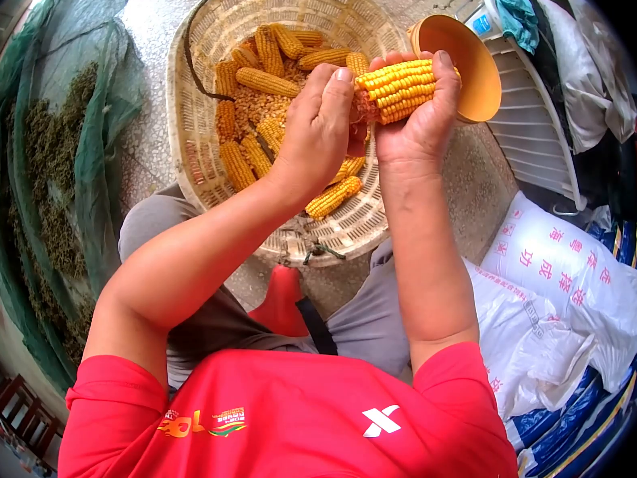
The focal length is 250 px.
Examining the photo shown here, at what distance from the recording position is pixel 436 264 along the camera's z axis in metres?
0.227

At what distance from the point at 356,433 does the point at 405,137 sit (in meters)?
0.268

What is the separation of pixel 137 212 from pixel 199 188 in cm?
17.4

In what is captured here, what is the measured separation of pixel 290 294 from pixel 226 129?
0.445m

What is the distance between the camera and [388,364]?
1.104ft

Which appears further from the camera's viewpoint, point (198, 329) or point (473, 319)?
point (198, 329)

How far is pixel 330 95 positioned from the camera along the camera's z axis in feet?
0.574

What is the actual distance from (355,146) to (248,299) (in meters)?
0.661

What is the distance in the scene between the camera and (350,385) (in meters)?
0.233

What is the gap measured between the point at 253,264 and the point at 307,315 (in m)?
0.336

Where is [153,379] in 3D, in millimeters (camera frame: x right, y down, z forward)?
(-136, 119, 148)

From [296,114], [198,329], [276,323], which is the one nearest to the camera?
[296,114]

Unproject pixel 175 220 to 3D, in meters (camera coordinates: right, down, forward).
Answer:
(-0.166, -0.022, 0.253)

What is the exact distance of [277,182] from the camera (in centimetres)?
19.8

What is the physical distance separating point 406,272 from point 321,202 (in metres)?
0.360

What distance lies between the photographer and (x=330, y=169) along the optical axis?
0.646 ft

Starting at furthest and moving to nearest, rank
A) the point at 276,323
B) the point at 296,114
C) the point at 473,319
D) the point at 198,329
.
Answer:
the point at 276,323 > the point at 198,329 > the point at 473,319 > the point at 296,114

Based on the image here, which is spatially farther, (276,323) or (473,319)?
(276,323)

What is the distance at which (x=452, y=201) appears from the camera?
812 mm

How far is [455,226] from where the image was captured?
0.843 metres

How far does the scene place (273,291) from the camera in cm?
63.8

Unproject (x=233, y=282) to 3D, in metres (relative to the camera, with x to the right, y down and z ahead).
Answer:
(-0.271, 0.140, 0.747)

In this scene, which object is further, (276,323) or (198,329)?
(276,323)
